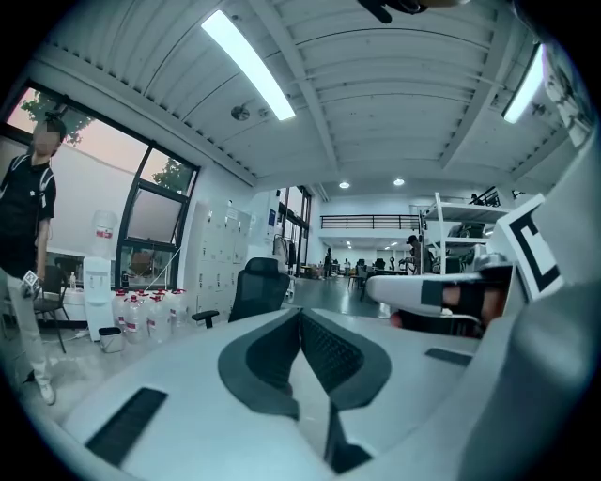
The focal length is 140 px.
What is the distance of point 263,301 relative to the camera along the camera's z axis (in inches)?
45.42

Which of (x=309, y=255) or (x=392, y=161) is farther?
(x=309, y=255)

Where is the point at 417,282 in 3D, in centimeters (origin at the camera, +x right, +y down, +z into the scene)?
(9.2, 3.3, 9.0)

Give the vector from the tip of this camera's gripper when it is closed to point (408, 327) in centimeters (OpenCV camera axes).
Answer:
(10.0, 3.4, -0.2)

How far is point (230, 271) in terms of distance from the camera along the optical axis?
2.126 metres

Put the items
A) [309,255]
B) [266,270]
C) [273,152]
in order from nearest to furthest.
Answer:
[266,270], [273,152], [309,255]

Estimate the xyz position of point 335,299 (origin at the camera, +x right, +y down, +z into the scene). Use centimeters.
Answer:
(78.6, 131.5, 295.7)

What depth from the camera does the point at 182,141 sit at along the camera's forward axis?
4.953 ft

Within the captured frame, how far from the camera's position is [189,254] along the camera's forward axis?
5.775ft

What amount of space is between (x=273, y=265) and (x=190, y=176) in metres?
2.308

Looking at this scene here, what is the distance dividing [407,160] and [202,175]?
3524 mm

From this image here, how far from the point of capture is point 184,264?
1.810m

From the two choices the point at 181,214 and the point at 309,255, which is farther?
the point at 309,255

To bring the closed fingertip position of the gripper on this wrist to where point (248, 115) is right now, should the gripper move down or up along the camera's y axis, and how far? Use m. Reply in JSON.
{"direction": "up", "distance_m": 1.350}

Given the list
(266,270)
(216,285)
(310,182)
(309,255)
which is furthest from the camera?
(309,255)

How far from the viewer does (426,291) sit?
82 mm

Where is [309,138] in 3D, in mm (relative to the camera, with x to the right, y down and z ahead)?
(139, -1514, 1856)

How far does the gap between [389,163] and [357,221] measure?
3.140 meters

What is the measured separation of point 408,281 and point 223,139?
2.773m

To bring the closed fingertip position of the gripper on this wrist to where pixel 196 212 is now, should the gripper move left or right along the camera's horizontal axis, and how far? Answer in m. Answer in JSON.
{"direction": "left", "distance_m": 1.573}

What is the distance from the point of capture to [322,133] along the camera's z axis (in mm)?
1558

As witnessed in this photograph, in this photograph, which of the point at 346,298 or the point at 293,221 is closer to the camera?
the point at 346,298

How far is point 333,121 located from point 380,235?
4266 mm

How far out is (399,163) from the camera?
6.404 ft

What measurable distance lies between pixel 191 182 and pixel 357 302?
396.0 cm

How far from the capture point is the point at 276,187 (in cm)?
293.3

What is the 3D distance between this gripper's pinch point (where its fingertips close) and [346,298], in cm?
337.8
